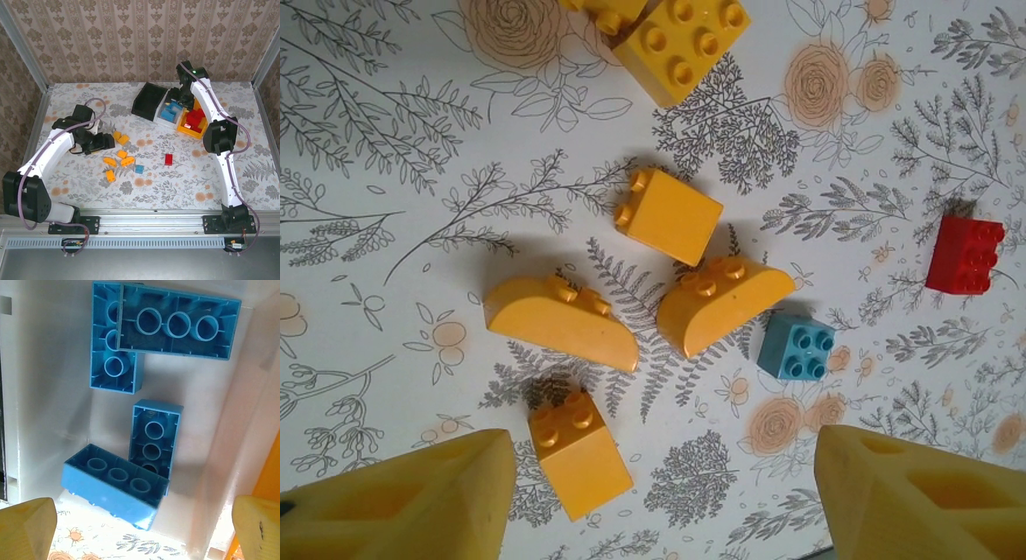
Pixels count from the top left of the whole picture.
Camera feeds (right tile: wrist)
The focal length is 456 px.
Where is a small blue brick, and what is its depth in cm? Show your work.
Location: (797, 349)
Opposite edges: (762, 340), (826, 357)
Apparent size = √((826 - 762)² + (357 - 340)²) = 66 px
True size ≈ 3.7 cm
Depth = focal length · true size / apparent size = 456 · 3.7 / 66 = 25.6 cm
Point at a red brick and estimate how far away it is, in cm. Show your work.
Location: (964, 252)
Opposite edges: (955, 294), (974, 220)
Apparent size = √((974 - 955)² + (294 - 220)²) = 76 px
True size ≈ 4.8 cm
Depth = focal length · true size / apparent size = 456 · 4.8 / 76 = 28.8 cm
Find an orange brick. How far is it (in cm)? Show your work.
Location: (580, 453)
Opposite edges: (550, 405), (605, 502)
Apparent size = √((605 - 550)² + (502 - 405)²) = 112 px
True size ≈ 5.0 cm
Depth = focal length · true size / apparent size = 456 · 5.0 / 112 = 20.4 cm
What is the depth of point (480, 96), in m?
0.17
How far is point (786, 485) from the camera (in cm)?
29.7
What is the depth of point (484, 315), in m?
0.19
